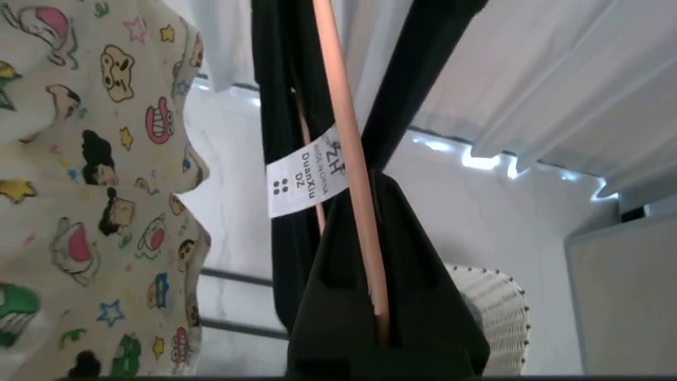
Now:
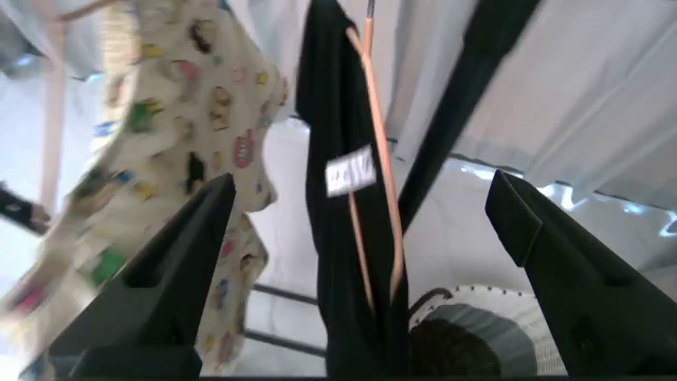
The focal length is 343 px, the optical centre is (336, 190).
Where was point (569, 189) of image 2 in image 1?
[514, 159]
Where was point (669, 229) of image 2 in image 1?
[598, 194]
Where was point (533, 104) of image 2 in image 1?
[483, 74]
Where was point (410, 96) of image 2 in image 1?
[361, 65]
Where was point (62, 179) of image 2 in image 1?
out of view
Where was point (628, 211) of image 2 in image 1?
[565, 178]
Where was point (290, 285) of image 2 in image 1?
[239, 266]
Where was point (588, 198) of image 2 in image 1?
[531, 167]
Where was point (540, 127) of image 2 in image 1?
[489, 98]
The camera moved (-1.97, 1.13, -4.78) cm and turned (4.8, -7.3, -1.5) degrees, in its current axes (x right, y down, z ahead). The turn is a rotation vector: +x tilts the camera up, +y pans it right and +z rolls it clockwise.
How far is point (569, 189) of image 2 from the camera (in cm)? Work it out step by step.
In image 1: (514, 159)
Lens distortion: small
With the camera's turn undone = (514, 159) rotated by (-4.8, 7.3, 1.5) degrees = (573, 192)
Shift in x = 573 − 569 = 4 px, too small to triangulate
Depth by eye ≈ 129.9 cm
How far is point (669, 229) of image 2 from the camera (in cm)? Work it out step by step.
In image 1: (598, 194)
Lens distortion: too large to triangulate
Depth by eye ≈ 125.7 cm
